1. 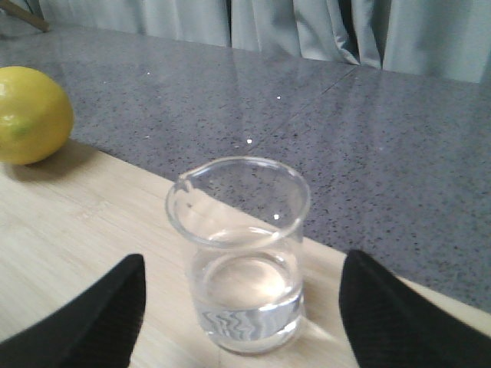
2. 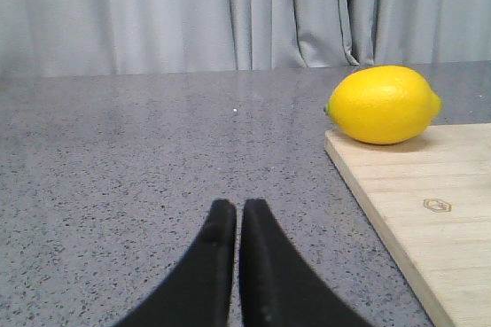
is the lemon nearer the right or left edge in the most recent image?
right
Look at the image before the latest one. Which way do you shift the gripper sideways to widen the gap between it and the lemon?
right
